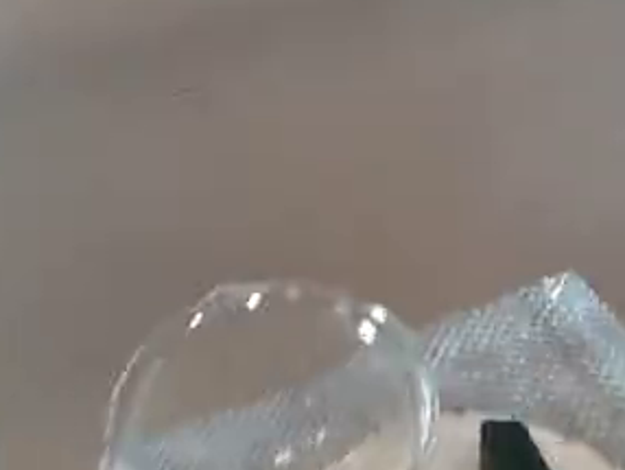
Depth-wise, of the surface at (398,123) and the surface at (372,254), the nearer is the surface at (372,254).
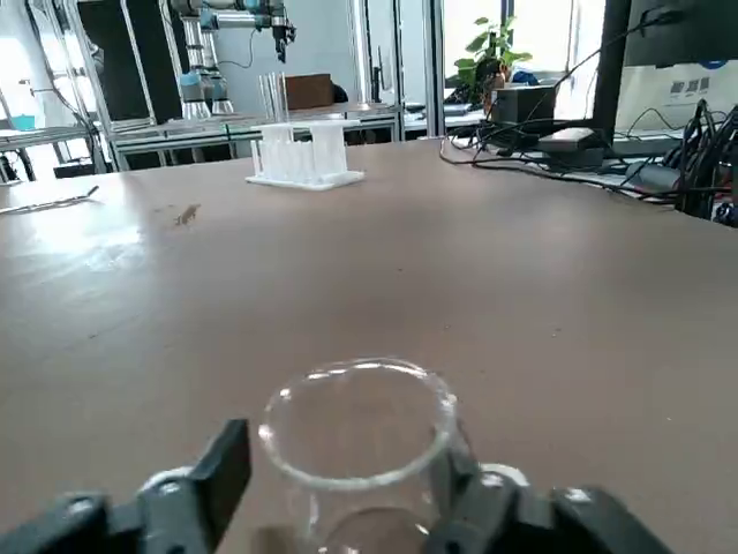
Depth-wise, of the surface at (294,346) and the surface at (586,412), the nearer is the surface at (586,412).
